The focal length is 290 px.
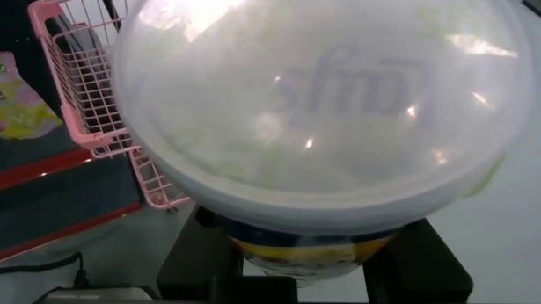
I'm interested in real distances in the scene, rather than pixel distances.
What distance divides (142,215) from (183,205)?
0.152 meters

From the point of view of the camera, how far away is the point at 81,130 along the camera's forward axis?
18.66 inches

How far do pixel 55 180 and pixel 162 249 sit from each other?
431mm

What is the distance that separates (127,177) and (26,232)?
1.090 feet

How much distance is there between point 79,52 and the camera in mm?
615

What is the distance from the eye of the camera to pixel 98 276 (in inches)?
39.61

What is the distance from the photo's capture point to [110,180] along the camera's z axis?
1.018 m

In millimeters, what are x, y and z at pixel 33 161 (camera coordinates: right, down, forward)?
(-519, 20, 636)

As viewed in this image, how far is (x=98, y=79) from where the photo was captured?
635 millimetres

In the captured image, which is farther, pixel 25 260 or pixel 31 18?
pixel 25 260

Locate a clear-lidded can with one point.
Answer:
(327, 108)

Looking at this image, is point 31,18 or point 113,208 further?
point 113,208

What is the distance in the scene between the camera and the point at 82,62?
622mm

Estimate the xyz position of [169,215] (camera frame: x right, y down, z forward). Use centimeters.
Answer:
(-38.6, 24.5, 110.2)

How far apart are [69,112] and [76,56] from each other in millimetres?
215

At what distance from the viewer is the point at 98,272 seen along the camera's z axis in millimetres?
1008

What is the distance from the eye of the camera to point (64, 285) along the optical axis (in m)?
0.980

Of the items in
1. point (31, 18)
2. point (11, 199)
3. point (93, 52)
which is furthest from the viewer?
point (11, 199)
